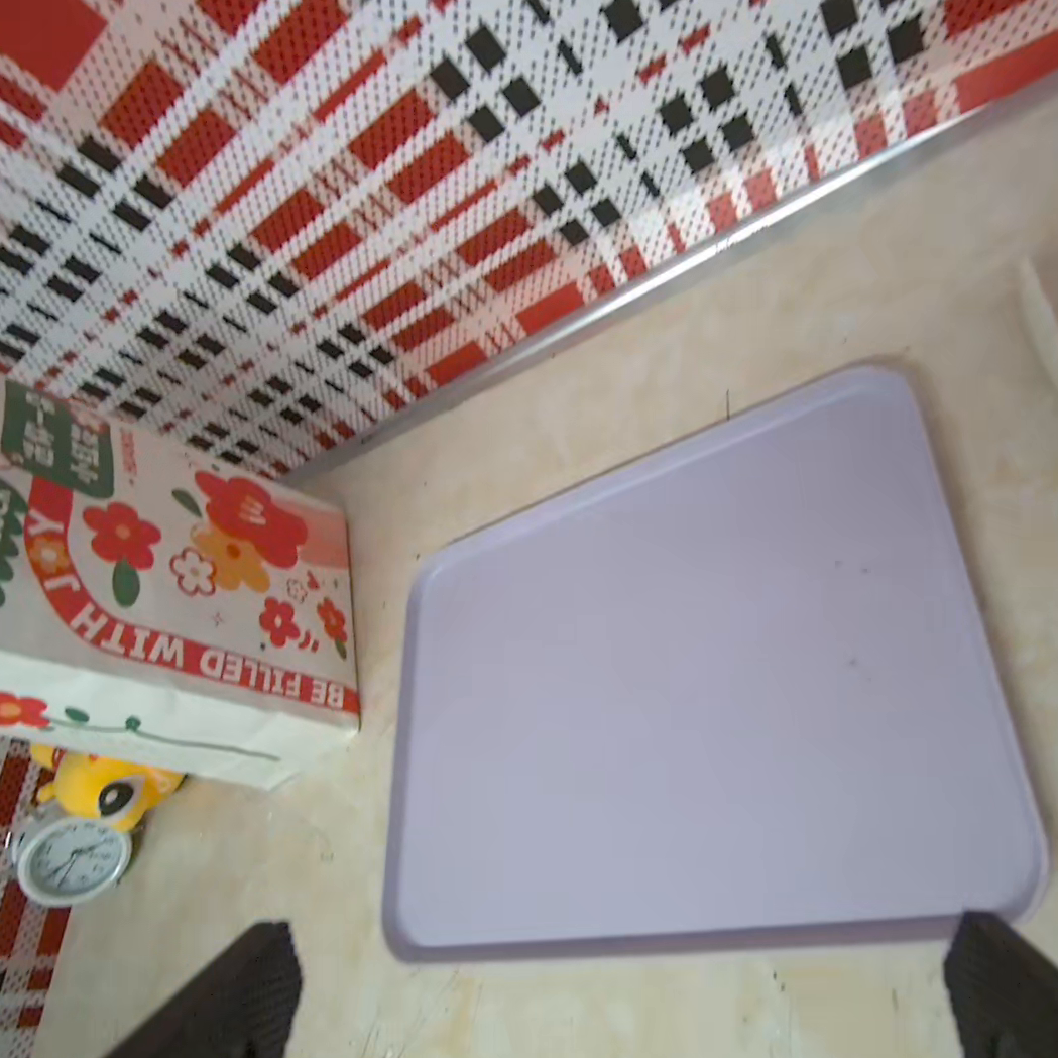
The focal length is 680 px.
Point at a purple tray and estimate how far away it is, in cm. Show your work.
Pixel: (712, 741)
Opposite edges: (598, 478), (732, 946)
Size in the image = sqrt((732 - 598)^2 + (946 - 478)^2) = 487 px
Actual size: about 27.2 cm
Depth = focal length * actual size / size in the image = 680 * 27.2 / 487 = 38.0 cm
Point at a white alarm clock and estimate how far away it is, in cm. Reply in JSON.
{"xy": [67, 851], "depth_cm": 61.0}
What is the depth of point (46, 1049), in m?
0.628
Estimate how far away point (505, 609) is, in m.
0.476
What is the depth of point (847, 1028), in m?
0.287
